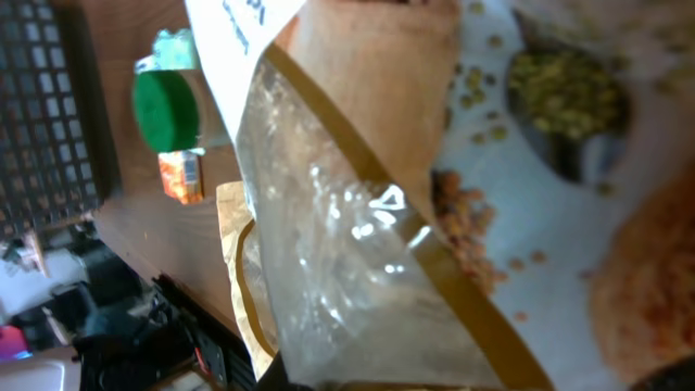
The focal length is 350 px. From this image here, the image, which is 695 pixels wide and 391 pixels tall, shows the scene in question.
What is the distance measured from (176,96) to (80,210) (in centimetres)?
49.0

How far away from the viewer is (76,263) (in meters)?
3.55

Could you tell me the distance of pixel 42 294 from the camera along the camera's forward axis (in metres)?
3.29

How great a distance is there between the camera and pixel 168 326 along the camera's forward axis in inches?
20.26

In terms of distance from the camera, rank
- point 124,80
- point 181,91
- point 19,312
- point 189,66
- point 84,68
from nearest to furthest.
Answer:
point 181,91 → point 189,66 → point 124,80 → point 84,68 → point 19,312

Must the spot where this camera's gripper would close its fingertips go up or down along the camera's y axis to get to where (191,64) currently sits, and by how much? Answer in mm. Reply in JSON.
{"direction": "up", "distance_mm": 163}

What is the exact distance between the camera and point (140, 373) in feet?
1.51

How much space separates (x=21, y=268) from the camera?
11.027 feet

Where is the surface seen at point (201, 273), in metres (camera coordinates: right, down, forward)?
(-0.209, 0.116, 0.515)

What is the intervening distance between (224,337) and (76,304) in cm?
364.1

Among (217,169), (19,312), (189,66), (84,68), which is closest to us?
(189,66)

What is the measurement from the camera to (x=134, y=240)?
2.306 ft

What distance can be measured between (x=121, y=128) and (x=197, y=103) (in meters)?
0.41

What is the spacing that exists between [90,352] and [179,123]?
35.4 centimetres

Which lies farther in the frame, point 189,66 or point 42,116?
point 42,116

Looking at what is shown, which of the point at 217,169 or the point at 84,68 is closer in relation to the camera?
the point at 217,169

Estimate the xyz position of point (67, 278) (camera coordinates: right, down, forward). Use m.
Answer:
(-2.760, 0.844, 3.482)

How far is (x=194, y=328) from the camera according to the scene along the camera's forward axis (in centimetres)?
52.5

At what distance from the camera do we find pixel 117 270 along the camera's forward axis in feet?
10.79

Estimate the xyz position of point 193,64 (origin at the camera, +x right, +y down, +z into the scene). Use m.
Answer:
(-0.149, -0.129, 0.348)

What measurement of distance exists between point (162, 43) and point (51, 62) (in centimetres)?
29.9

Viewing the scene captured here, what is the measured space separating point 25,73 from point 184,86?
424mm

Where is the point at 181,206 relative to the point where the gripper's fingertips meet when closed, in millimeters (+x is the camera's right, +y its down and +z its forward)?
(-231, -17, 406)

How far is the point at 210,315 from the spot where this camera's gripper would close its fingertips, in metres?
0.50

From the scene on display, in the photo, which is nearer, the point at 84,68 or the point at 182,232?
the point at 182,232

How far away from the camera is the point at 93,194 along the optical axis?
24.36 inches
